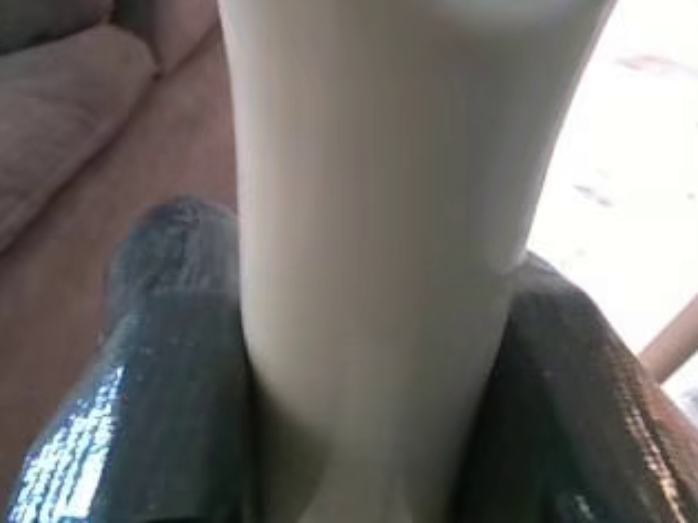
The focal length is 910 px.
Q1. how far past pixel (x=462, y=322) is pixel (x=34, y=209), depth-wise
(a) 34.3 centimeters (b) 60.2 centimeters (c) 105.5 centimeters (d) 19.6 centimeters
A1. b

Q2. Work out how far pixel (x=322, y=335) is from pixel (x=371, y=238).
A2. 0.9 centimeters

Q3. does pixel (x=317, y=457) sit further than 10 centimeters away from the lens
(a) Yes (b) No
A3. b

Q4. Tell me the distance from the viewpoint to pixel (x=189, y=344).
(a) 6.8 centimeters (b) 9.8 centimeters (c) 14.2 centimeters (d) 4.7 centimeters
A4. a

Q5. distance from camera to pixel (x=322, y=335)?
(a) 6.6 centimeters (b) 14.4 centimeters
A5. a

